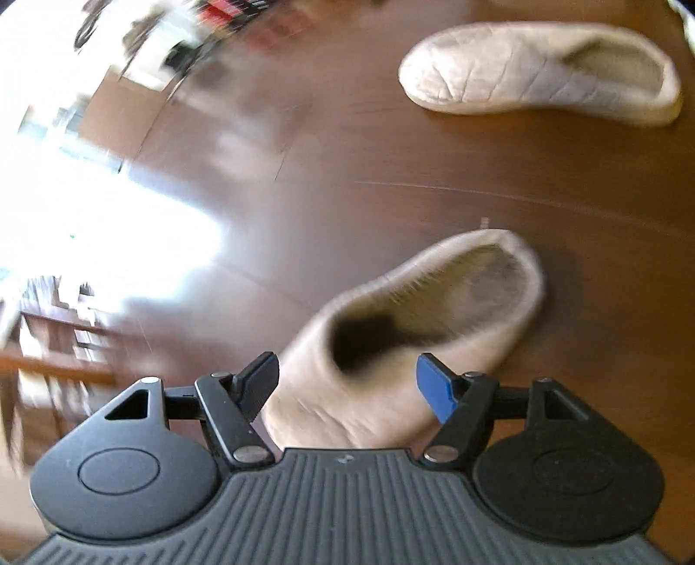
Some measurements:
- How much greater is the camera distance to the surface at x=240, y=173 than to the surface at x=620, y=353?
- Roughly 36.5 cm.
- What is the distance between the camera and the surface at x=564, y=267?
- I'd say 17.5 cm.
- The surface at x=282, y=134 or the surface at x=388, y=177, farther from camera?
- The surface at x=282, y=134, it's more distant.
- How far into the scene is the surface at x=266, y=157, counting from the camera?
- About 45.7 cm.
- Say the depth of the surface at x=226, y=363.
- The camera is 41.6 cm from the surface at x=226, y=363.
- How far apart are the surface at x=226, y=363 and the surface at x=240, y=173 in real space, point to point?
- Close to 31.1 cm.
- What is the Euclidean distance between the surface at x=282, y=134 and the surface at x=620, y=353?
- Somewhere around 47.9 cm.
